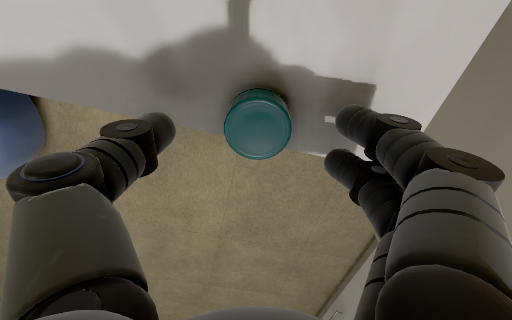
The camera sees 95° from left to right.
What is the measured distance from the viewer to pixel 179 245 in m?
1.404

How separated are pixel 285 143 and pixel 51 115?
1.206 meters

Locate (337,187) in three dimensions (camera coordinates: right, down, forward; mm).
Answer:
(400, 135, 1157)

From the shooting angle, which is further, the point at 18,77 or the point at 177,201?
the point at 177,201

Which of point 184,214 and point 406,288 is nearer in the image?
point 406,288

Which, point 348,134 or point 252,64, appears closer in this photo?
point 348,134

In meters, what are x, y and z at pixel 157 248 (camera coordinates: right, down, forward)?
(-0.594, 0.534, 1.422)

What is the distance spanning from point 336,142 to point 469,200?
12.8 centimetres

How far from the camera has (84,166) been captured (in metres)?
0.087

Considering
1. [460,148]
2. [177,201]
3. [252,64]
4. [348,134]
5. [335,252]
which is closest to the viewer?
[348,134]

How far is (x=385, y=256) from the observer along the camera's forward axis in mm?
89

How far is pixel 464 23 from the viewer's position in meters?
0.143

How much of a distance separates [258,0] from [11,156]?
1.202 meters

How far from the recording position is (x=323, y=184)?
1148 mm

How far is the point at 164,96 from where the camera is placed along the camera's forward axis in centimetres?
17.0

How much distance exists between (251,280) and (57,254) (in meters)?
1.718

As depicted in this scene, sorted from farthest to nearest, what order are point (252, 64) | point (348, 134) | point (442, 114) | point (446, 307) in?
1. point (442, 114)
2. point (252, 64)
3. point (348, 134)
4. point (446, 307)

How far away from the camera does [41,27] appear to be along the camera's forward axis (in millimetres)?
148

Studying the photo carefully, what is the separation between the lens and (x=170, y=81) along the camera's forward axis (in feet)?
0.539

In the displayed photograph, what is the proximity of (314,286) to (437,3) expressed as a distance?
69.94 inches

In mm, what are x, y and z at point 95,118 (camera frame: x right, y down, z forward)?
(-670, -173, 985)

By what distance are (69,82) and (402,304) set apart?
0.708ft

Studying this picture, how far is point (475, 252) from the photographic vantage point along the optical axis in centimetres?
4.8
